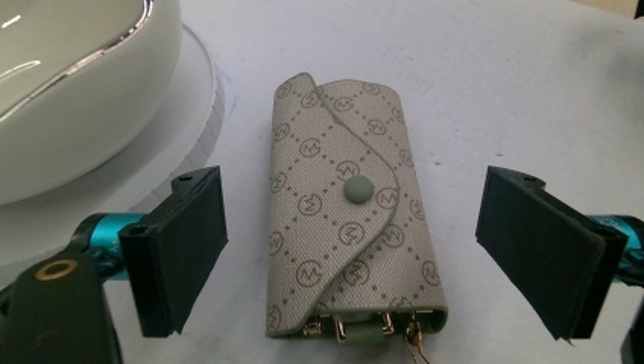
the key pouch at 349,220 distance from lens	0.11m
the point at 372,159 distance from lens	0.12m
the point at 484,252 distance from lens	0.14m
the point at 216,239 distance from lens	0.10m
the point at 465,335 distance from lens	0.12m
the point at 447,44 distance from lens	0.22m
